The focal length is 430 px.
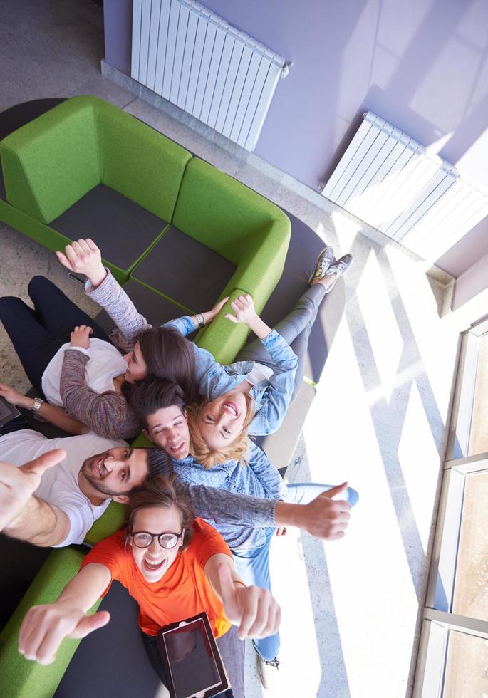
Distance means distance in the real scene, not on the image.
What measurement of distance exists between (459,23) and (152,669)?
414 cm

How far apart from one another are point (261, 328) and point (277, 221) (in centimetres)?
81

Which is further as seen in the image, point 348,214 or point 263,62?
point 348,214

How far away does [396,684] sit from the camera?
2775 millimetres

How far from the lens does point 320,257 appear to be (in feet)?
10.5

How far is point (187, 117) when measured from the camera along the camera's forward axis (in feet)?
14.4

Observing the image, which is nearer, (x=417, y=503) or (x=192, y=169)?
(x=192, y=169)

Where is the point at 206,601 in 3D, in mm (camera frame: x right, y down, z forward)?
(-153, 1044, 1793)

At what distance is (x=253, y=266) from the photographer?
101 inches

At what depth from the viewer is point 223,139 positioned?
438cm

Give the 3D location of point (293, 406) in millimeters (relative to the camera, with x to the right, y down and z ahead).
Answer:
(320, 368, 2783)

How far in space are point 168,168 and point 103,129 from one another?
19.0 inches

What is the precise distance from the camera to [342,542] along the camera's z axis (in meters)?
3.06

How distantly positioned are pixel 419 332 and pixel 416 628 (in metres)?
2.33

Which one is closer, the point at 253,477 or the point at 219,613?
the point at 219,613

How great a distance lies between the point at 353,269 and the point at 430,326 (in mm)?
886

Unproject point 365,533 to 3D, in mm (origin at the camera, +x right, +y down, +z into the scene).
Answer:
(872, 1323, 3104)

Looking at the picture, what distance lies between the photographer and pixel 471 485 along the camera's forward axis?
3.29m

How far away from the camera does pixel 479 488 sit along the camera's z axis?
321 cm

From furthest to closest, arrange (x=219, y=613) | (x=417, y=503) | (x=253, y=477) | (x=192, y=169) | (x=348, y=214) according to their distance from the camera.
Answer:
(x=348, y=214) > (x=417, y=503) > (x=192, y=169) > (x=253, y=477) > (x=219, y=613)

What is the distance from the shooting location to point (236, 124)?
162 inches

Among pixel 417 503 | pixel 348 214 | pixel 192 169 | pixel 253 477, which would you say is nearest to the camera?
pixel 253 477

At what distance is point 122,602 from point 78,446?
2.56ft
